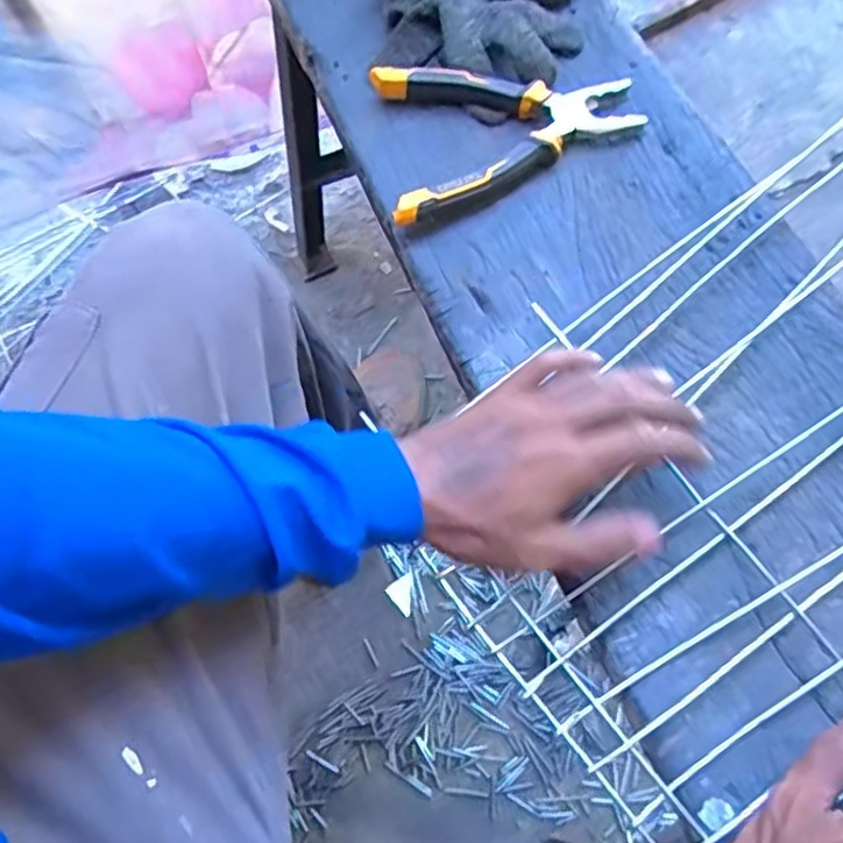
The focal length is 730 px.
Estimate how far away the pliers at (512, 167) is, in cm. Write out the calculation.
Opposite edges: (369, 73), (646, 124)
Real size parallel to the image plane ≈ 20.1 cm
Size in the image = √((646 − 369)² + (124 − 73)²) = 282 px
Depth = focal length × real size ÷ size in the image = 730 × 20.1 ÷ 282 = 52.0 cm
